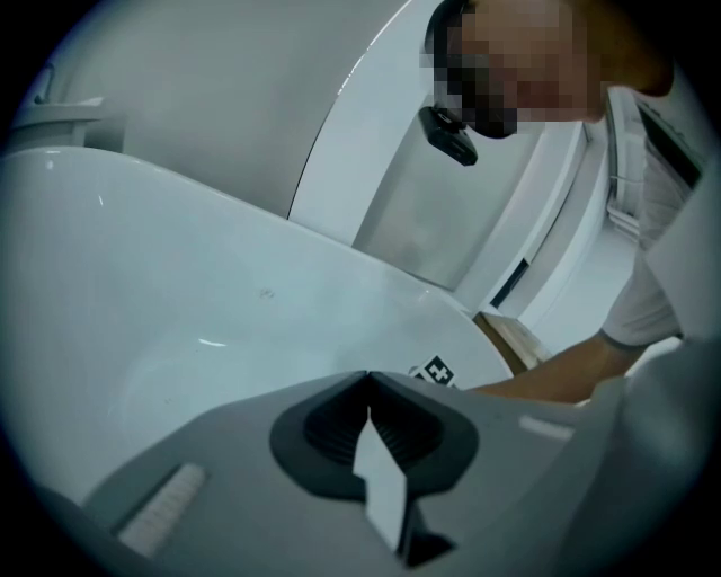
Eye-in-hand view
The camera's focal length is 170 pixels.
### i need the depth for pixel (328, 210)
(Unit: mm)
437 millimetres

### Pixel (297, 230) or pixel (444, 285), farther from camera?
pixel (444, 285)

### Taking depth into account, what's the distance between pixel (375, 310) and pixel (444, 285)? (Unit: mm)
652 millimetres

